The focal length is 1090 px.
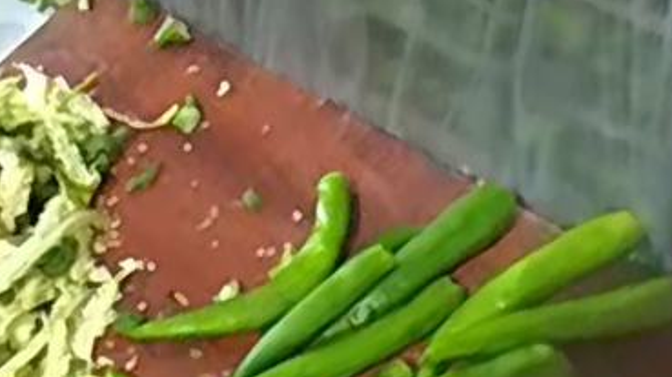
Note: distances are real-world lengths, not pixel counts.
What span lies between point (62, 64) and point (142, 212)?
0.402ft

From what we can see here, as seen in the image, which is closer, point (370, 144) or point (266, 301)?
point (266, 301)

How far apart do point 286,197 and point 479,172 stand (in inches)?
4.11

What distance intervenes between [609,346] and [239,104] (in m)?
0.242

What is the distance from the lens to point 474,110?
556 mm

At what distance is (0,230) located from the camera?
552mm

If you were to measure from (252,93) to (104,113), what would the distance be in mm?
85

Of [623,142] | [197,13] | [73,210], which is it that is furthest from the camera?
[197,13]

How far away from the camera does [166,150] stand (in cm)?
60.4

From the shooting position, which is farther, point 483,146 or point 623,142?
point 483,146

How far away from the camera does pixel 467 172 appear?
59.2cm

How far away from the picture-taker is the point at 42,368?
0.521 m

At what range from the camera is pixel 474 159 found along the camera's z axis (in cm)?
58.8

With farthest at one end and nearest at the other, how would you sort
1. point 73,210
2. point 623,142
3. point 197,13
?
point 197,13
point 73,210
point 623,142

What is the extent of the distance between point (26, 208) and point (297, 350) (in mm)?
162

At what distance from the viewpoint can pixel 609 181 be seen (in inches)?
21.41

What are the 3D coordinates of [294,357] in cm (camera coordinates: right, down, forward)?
(-2.0, 8.0, 51.8)

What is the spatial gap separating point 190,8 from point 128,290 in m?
0.181

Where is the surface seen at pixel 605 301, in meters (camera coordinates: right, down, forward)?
(0.130, 0.054, 0.535)

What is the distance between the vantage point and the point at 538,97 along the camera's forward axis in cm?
51.8

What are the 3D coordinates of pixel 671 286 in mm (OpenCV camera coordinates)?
(163, 48, 541)

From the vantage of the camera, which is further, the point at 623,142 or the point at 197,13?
the point at 197,13

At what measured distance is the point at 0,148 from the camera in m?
0.565
